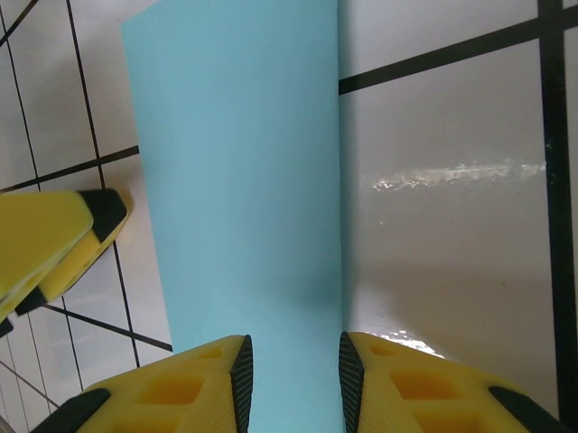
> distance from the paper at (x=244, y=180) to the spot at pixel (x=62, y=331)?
9.6 in
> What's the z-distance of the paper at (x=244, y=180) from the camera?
5.0 in
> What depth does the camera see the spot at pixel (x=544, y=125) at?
2.9 in
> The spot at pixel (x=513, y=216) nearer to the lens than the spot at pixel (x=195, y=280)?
Yes
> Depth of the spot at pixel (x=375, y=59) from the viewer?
3.6 in
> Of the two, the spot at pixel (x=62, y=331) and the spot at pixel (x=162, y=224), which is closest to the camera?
The spot at pixel (x=162, y=224)
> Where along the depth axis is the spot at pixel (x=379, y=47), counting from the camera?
3.6 in
